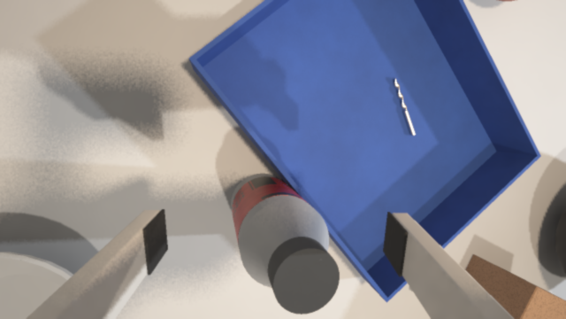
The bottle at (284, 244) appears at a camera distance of 130 mm.
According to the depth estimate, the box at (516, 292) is 254 mm from the camera.
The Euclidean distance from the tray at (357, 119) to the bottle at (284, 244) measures 153 mm.
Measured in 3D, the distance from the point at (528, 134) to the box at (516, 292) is 140 mm.
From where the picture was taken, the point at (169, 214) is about 225 mm away.
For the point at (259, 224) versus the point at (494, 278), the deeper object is the point at (494, 278).
